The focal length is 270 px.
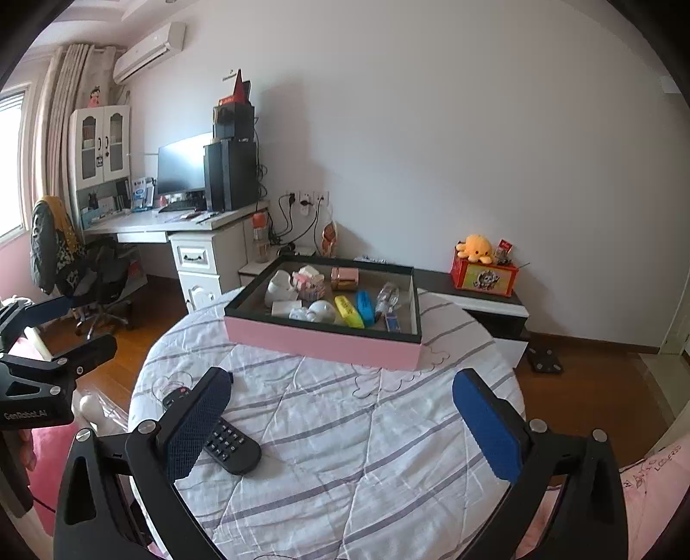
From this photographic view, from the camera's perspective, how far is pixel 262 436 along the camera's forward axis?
0.240 m

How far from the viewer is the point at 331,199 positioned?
1.380m

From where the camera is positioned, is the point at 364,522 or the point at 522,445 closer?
the point at 522,445

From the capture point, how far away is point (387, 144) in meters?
1.185

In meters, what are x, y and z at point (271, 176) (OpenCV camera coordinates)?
(-0.391, -0.681, 1.389)

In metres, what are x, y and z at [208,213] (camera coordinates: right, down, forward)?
(-0.650, -0.405, 1.168)

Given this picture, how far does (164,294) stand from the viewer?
1.876 m

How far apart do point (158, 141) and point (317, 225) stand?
4.873 feet

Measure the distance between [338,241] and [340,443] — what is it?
1.319 meters

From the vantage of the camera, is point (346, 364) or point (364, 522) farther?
point (346, 364)

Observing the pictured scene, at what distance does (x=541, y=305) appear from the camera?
1335 millimetres

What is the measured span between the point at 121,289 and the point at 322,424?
1845mm

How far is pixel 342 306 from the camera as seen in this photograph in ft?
1.462

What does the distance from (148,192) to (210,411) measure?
2.242 m

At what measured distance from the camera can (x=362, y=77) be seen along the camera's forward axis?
1.037m

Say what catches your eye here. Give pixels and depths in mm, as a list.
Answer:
- pink box (319, 340): 341 mm

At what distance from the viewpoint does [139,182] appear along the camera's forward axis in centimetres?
157.2

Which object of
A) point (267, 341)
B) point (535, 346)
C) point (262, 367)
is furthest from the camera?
point (535, 346)
